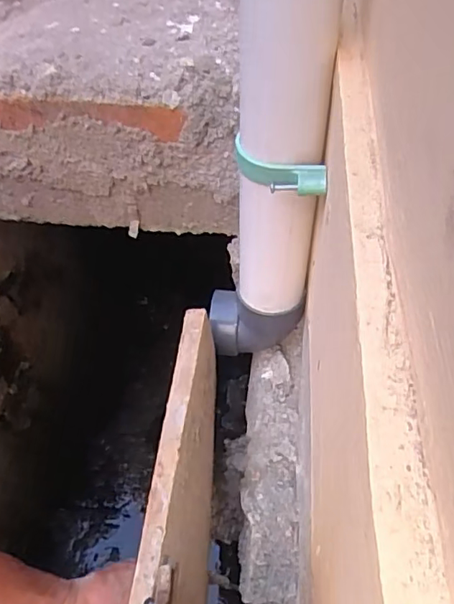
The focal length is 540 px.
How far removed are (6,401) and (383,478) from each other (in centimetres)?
62.4

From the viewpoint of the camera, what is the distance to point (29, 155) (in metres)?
0.517

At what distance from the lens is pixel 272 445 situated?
0.477 meters

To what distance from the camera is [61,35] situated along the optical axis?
517 millimetres

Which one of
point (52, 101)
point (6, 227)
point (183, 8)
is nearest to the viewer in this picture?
point (52, 101)

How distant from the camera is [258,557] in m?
0.419

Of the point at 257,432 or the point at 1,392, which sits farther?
the point at 1,392

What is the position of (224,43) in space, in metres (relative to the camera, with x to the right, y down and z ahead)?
(-0.001, -0.229, 0.490)

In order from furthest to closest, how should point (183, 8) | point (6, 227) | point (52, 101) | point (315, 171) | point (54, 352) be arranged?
point (54, 352) > point (6, 227) > point (183, 8) > point (52, 101) > point (315, 171)

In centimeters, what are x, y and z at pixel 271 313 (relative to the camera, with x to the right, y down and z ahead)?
(4.1, 1.0, 48.1)

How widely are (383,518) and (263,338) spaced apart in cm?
36.3

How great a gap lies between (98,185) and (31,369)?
12.89 inches

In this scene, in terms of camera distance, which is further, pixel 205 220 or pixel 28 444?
pixel 28 444

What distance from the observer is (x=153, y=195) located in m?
0.531

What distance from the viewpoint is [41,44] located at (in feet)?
1.639

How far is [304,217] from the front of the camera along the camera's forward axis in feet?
1.374

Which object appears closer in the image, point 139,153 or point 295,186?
point 295,186

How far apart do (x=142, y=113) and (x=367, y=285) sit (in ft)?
1.074

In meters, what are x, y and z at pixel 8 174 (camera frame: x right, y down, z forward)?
(-0.207, -0.121, 0.537)

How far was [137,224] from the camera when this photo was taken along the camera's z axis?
56.4cm

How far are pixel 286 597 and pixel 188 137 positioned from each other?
380 mm

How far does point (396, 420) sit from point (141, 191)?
0.405 m

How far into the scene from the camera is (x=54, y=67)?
0.477 metres
